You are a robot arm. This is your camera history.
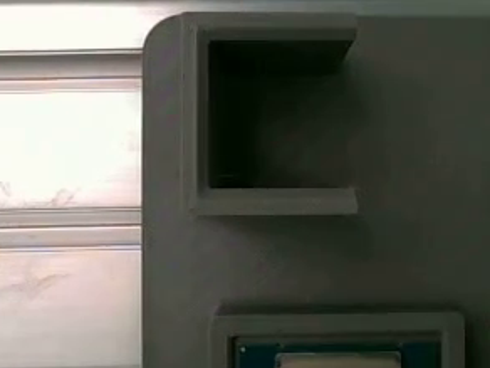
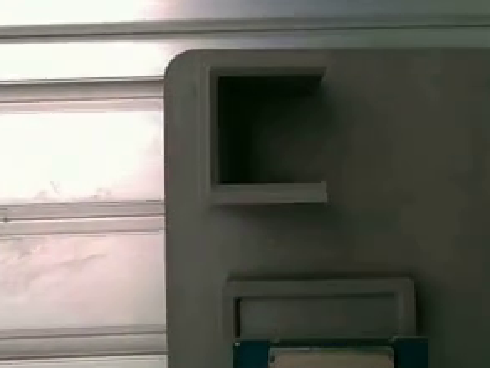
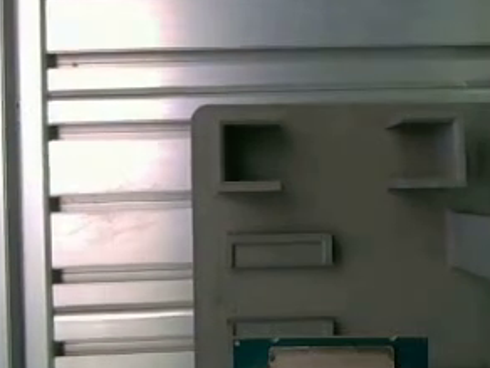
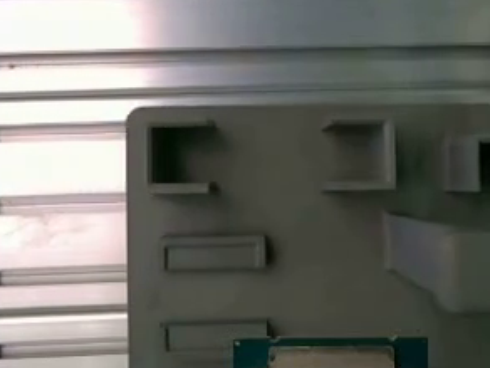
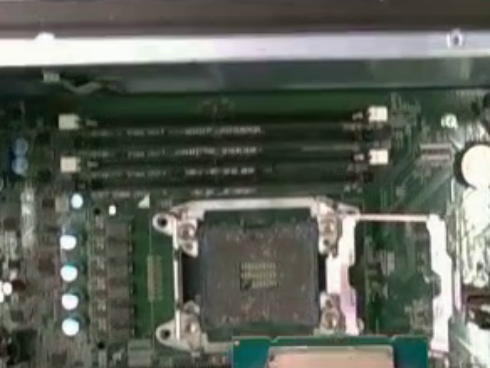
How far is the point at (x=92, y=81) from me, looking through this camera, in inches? 12.0
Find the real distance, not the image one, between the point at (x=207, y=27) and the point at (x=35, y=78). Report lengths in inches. 5.2
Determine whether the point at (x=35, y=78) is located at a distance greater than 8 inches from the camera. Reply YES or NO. YES
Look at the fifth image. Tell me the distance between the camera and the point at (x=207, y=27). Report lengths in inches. 7.3
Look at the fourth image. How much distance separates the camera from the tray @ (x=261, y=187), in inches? 14.5
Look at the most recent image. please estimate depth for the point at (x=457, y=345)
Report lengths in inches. 13.2
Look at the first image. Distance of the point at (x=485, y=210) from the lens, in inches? 6.4
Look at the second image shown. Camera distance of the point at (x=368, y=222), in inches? 8.2
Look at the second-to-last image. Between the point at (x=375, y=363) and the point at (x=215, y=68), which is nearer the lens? point at (x=375, y=363)
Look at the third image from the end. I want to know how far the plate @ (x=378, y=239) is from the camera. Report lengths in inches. 14.5
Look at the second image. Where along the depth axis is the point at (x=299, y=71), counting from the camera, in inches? 6.8
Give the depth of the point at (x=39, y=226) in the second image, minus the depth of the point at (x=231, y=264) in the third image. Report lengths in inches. -5.4
